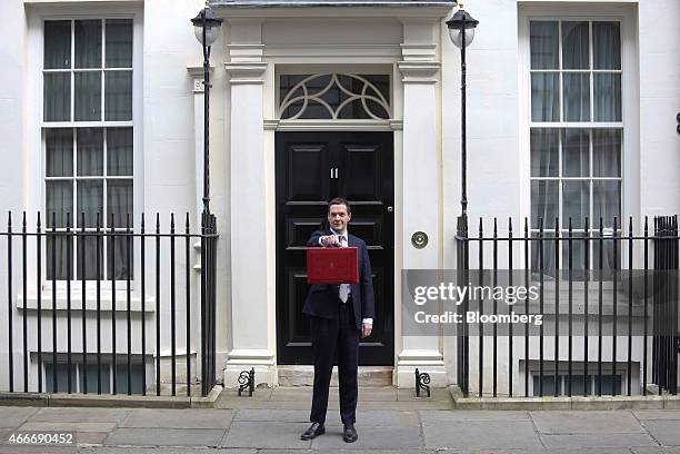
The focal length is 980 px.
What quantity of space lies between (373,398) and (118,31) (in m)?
4.42

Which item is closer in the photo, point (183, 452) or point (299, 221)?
point (183, 452)

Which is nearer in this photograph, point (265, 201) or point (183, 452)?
point (183, 452)

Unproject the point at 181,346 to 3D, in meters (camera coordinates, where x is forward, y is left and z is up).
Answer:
(9.62, 1.55, -1.17)

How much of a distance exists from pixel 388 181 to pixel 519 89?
156 cm

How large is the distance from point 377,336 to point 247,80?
2.79m

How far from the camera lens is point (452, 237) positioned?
9.47m

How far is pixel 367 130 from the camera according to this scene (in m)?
9.62

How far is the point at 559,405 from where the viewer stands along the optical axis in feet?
27.7

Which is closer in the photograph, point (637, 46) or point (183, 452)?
point (183, 452)

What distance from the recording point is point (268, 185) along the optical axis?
9.54 meters

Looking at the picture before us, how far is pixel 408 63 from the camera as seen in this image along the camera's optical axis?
9.38m

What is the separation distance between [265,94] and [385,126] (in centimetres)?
120

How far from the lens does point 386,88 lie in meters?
9.73

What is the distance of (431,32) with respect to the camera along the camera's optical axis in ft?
30.9

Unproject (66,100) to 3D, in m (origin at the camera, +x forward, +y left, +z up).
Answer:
(9.92, 2.76, 1.27)

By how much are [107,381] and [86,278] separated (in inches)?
41.1

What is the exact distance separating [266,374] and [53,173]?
9.78ft

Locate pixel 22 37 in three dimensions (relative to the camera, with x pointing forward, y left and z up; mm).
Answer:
(9703, 3126, 1867)

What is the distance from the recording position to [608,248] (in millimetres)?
9703

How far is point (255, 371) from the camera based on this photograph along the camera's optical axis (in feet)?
30.8
